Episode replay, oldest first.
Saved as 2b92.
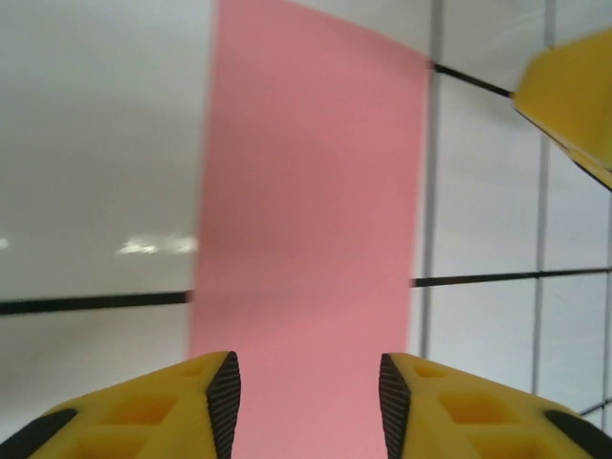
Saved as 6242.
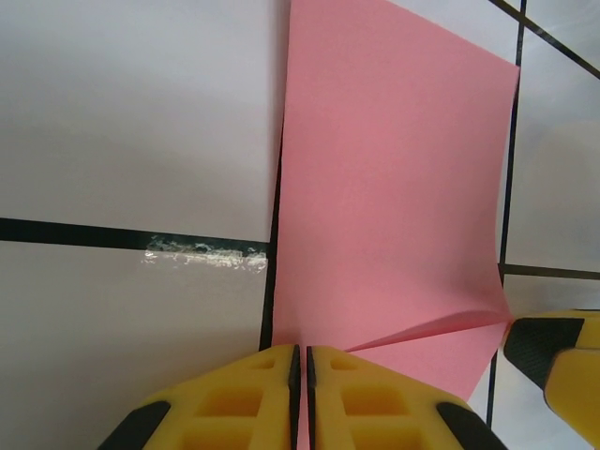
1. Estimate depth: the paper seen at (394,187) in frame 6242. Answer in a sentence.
The camera is separated from the paper seen at (394,187) in frame 6242 by 113 mm.
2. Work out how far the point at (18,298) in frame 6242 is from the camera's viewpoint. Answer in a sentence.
The point at (18,298) in frame 6242 sits 66 mm from the camera.
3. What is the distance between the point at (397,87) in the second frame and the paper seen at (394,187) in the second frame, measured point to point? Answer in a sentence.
Measured point to point, the point at (397,87) in the second frame and the paper seen at (394,187) in the second frame are 31 mm apart.
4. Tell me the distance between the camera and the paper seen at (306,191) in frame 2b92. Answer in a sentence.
The depth at the paper seen at (306,191) in frame 2b92 is 141 mm.
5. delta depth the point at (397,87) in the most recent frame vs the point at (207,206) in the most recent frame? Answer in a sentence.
The point at (397,87) in the most recent frame sits deeper in the scene than the point at (207,206) in the most recent frame, by 29 mm.
